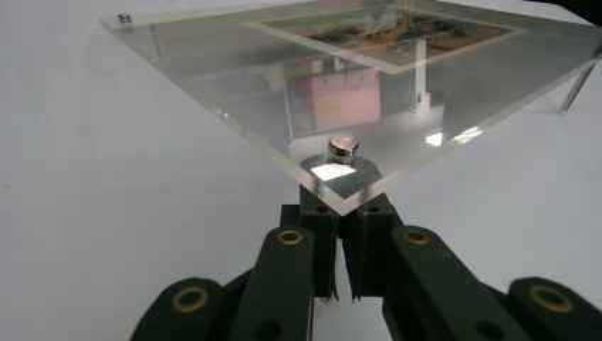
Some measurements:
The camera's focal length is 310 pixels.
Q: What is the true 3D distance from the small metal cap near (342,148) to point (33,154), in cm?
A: Approx. 15.4 cm
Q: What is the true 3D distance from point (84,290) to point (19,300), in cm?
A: Approx. 2.0 cm
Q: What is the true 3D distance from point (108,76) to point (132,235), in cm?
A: Approx. 12.0 cm
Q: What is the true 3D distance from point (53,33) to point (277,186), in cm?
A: Approx. 19.8 cm
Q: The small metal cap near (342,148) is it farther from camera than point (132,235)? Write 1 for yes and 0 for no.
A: 0
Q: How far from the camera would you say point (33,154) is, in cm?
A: Approx. 14.8 cm
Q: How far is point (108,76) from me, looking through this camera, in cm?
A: Approx. 19.6 cm
